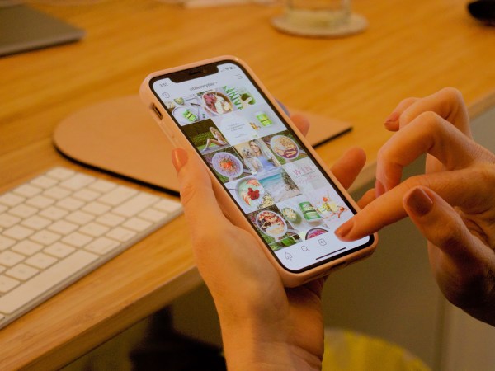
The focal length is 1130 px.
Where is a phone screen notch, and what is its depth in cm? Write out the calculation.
Position in the image: (194, 73)
Edge pixels: (170, 78), (218, 68)
Apparent span = sqrt((218 - 170)^2 + (78 - 68)^2) = 49 px
Physical span: about 2.9 cm
Depth = focal length * physical span / apparent span = 1130 * 2.9 / 49 = 66.9 cm
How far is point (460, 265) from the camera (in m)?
0.628
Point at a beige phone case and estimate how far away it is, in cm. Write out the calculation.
Position in the image: (225, 196)
Edge pixels: (157, 71), (332, 269)
Apparent span = sqrt((332 - 157)^2 + (269 - 71)^2) = 264 px
Physical span: about 14.6 cm
Depth = focal length * physical span / apparent span = 1130 * 14.6 / 264 = 62.5 cm
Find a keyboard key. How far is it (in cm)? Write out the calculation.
Position in the image: (135, 204)
Edge pixels: (115, 213), (157, 197)
Apparent span = sqrt((157 - 115)^2 + (213 - 197)^2) = 45 px
Physical span: about 2.8 cm
Depth = focal length * physical span / apparent span = 1130 * 2.8 / 45 = 70.3 cm
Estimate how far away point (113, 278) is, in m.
0.633
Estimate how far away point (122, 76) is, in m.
0.924
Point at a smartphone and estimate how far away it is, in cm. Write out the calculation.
Position in the image: (257, 165)
Edge pixels: (176, 68), (341, 265)
Apparent span = sqrt((341 - 176)^2 + (265 - 68)^2) = 257 px
Physical span: about 14.8 cm
Depth = focal length * physical span / apparent span = 1130 * 14.8 / 257 = 65.1 cm
